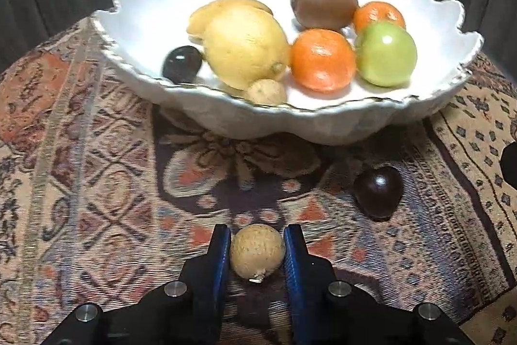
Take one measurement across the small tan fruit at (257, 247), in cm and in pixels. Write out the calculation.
Real span ≈ 2.4 cm
Edges: (253, 282), (261, 223)
Span in the image = √((261 − 253)² + (282 − 223)²) = 60 px
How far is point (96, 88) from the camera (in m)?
0.218
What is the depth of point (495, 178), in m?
0.154
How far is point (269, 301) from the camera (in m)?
0.123
